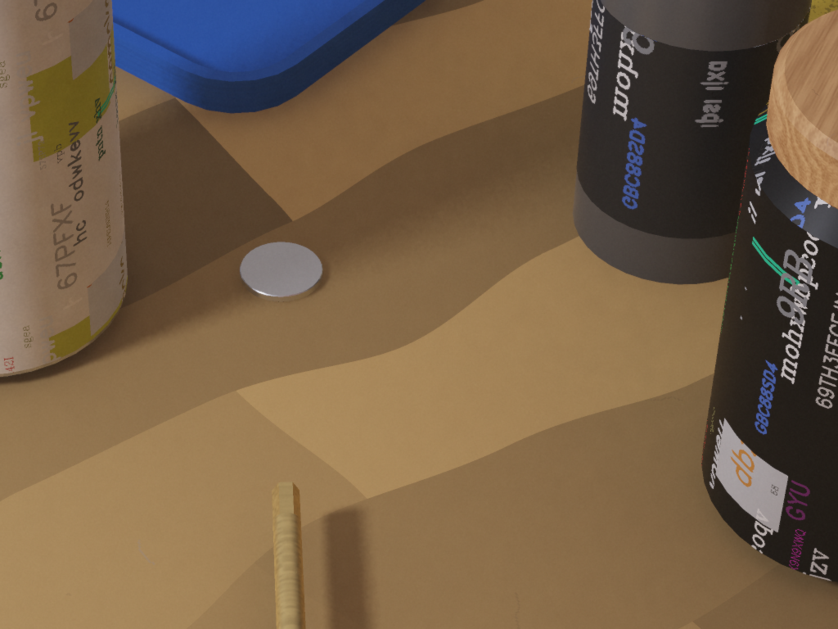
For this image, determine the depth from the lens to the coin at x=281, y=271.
0.64 m
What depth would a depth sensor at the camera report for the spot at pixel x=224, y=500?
0.58 m
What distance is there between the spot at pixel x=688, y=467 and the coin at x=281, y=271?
0.11 m
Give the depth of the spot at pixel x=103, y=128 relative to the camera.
0.58 m
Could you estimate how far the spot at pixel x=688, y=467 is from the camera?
0.59 m
